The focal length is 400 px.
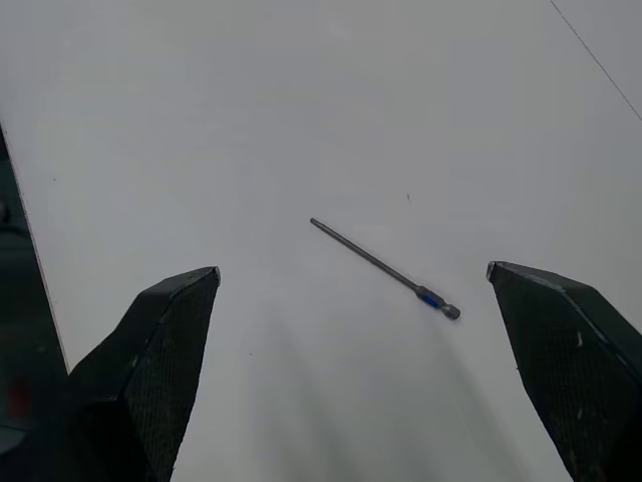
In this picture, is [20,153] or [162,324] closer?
[162,324]

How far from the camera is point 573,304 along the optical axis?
0.069m

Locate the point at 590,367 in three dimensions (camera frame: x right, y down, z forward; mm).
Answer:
(46, 21, 65)

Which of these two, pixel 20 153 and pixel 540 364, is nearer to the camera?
pixel 540 364

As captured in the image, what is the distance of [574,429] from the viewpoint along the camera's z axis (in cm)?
6.8

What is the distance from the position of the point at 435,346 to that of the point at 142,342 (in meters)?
0.160

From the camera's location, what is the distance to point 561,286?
7.4 cm

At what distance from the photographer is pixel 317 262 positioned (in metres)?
0.209

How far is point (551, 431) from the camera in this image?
7.5 cm

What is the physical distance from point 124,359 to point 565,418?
76 mm

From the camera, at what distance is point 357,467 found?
162 mm

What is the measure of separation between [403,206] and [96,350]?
19.3cm

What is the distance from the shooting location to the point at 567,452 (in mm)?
70

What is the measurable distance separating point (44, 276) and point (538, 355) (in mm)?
210

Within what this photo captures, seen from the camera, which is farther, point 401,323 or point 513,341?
point 401,323

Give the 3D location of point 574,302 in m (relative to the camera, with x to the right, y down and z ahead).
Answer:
(0.047, 0.011, 0.070)

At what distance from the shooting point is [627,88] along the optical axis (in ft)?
0.943

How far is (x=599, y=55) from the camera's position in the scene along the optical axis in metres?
0.295

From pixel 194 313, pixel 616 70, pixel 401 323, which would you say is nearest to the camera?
pixel 194 313

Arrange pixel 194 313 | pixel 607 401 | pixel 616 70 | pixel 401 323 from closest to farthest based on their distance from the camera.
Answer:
pixel 607 401, pixel 194 313, pixel 401 323, pixel 616 70

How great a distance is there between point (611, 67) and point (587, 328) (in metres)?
0.324

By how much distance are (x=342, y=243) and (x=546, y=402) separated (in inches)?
5.76

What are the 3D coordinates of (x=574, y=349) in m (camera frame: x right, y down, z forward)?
(0.046, 0.019, 0.068)
